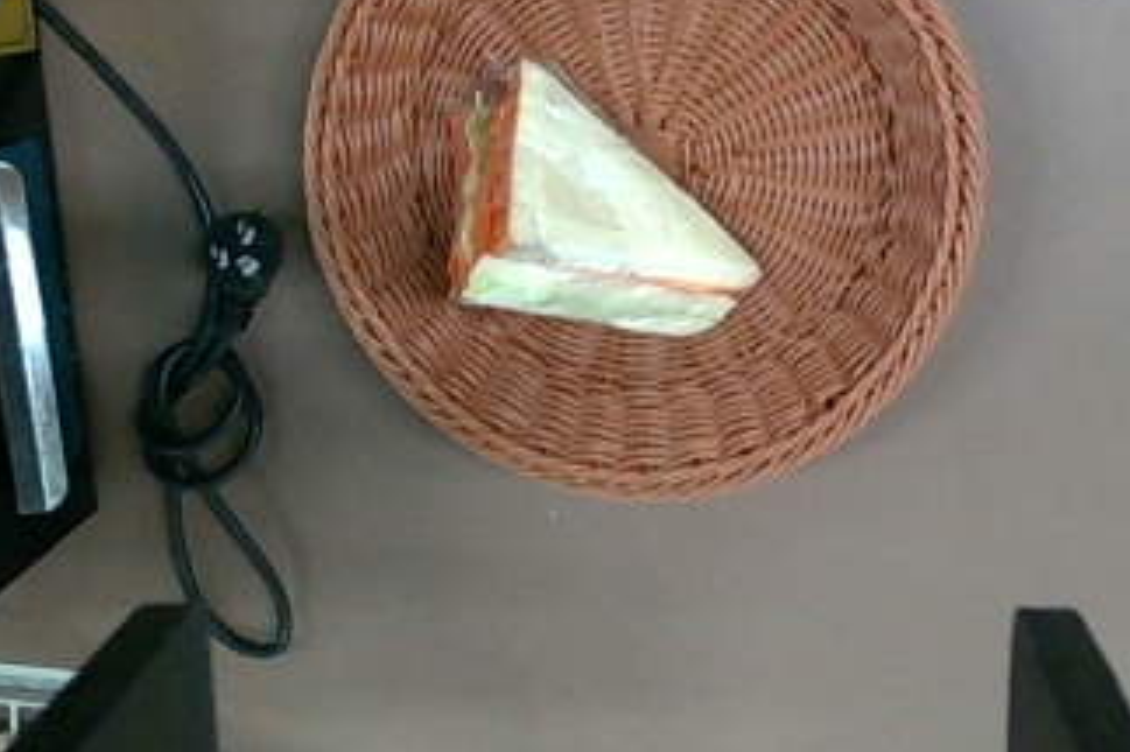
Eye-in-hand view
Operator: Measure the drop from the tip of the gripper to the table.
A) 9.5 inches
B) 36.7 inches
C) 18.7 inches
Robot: C)
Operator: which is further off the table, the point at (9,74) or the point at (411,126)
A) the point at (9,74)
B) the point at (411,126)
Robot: A)
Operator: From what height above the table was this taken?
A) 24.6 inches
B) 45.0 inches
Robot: A)
